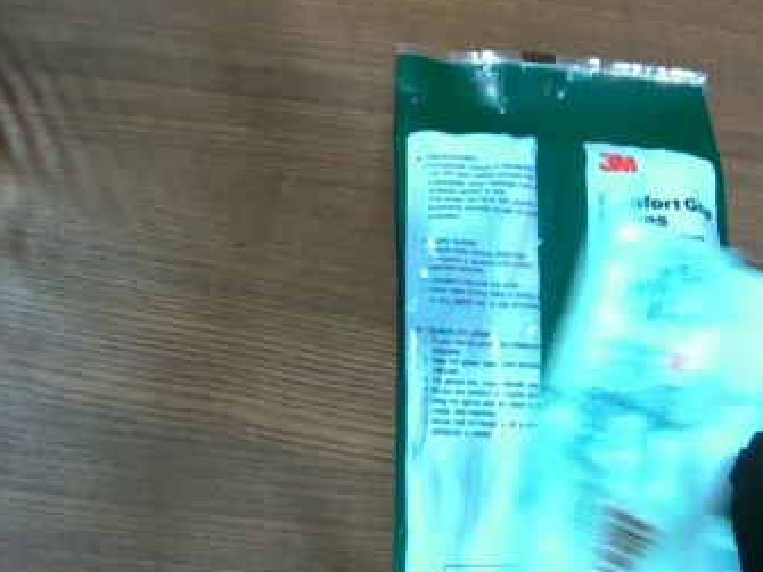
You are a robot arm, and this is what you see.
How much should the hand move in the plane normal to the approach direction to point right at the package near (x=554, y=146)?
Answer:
right by 7.9 centimetres, down by 3.3 centimetres
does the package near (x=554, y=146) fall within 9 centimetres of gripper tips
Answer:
no
